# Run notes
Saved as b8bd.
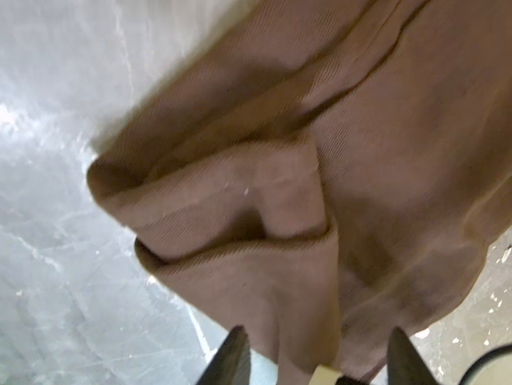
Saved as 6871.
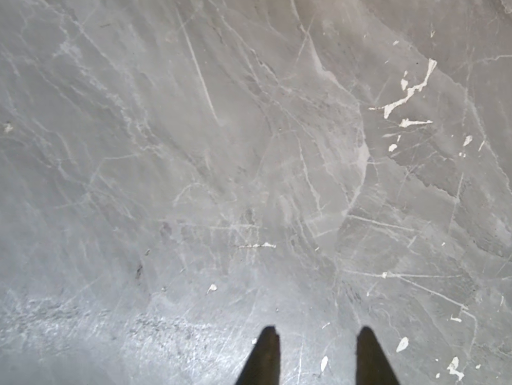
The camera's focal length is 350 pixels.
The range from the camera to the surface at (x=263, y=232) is 234mm.
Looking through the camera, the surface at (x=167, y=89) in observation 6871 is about 208mm away.
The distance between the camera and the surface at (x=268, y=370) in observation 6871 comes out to 83mm.
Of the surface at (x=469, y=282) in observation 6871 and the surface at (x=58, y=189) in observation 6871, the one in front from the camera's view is the surface at (x=58, y=189) in observation 6871.
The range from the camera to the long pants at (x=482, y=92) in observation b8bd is 171mm.
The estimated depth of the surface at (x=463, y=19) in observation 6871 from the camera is 226mm.
